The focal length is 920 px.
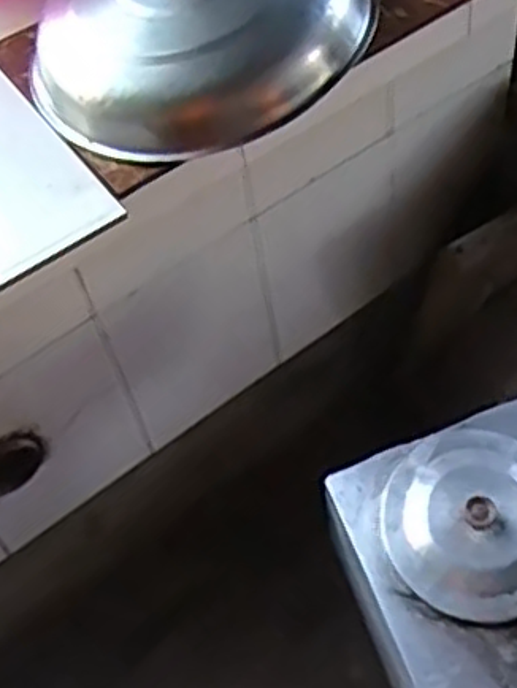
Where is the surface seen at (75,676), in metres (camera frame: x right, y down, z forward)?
(-0.267, 0.482, 1.457)

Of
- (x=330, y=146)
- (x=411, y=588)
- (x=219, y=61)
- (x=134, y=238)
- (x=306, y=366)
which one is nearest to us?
(x=411, y=588)

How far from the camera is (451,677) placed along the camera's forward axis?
2.226 ft

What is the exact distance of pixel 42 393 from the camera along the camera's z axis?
100.3 centimetres

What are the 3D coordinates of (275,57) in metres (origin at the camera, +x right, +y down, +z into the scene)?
(0.014, -0.251, 0.787)

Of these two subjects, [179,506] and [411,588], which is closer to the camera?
[411,588]

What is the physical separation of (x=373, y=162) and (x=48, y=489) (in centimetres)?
54.3

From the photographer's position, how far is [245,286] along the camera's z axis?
3.612 feet

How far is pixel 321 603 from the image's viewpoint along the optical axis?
1.338 metres

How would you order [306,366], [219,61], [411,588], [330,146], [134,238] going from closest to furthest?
[411,588]
[219,61]
[134,238]
[330,146]
[306,366]

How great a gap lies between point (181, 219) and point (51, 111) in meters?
0.161

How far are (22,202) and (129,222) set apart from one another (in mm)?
99

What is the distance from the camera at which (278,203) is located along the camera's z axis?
3.379ft

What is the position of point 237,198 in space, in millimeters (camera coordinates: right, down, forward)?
(-22, -151, 953)

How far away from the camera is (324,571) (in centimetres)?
135.3

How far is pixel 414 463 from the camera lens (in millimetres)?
751

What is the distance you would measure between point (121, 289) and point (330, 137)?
0.895ft

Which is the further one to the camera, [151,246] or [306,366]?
[306,366]

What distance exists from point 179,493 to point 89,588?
0.648ft

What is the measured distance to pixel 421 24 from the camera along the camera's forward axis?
89.8cm

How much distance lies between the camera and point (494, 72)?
1.118 meters

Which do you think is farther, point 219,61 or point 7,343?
point 7,343

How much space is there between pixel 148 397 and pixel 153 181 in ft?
1.233
